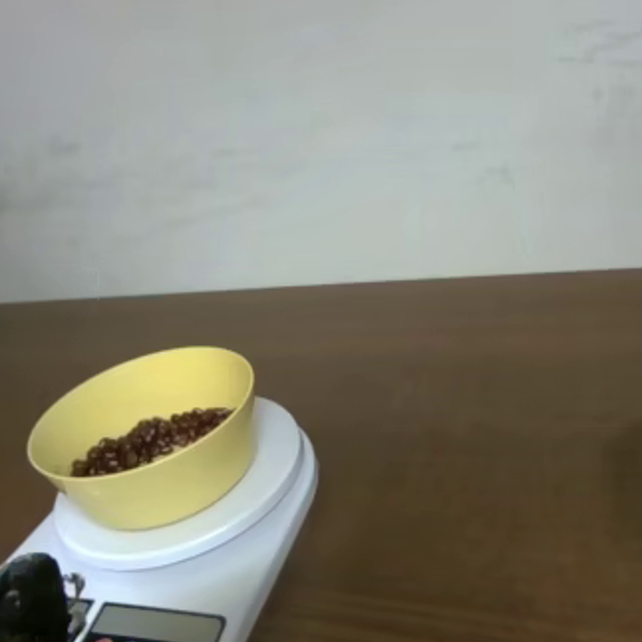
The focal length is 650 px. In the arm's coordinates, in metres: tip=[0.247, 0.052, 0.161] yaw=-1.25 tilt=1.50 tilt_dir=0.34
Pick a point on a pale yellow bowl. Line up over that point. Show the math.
Pale yellow bowl: pixel (183, 378)
Spot straight below the gripper: below the image
Error right in the image ≈ -0.143 m
Error up in the image ≈ 0.273 m
Image right, in the arm's axes = (cos(yaw), sin(yaw)) = (cos(-1.25), sin(-1.25)) = (0.315, -0.949)
Image up, in the arm's axes = (-sin(yaw), cos(yaw)) = (0.949, 0.315)
Move = error right · image right + error up · image up = -0.143 · (0.315, -0.949) + 0.273 · (0.949, 0.315) = (0.214, 0.222) m
Target = tip + move = (0.247, 0.052) + (0.214, 0.222) = (0.461, 0.274) m
Distance to move = √(0.214² + 0.222²) = 0.308 m
Lined up before moving (within 0.02 m)? 0.308 ≥ 0.02, so no
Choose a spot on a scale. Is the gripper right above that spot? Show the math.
Scale: pixel (179, 577)
Spot straight below the gripper: below the image
Error right in the image ≈ -0.128 m
Error up in the image ≈ 0.157 m
Image right, in the arm's axes = (cos(yaw), sin(yaw)) = (cos(-1.25), sin(-1.25)) = (0.315, -0.949)
Image up, in the arm's axes = (-sin(yaw), cos(yaw)) = (0.949, 0.315)
Move = error right · image right + error up · image up = -0.128 · (0.315, -0.949) + 0.157 · (0.949, 0.315) = (0.109, 0.171) m
Target = tip + move = (0.247, 0.052) + (0.109, 0.171) = (0.356, 0.223) m
Distance to move = √(0.109² + 0.171²) = 0.203 m
Lined up (within 0.02 m)? 0.203 ≥ 0.02, so no
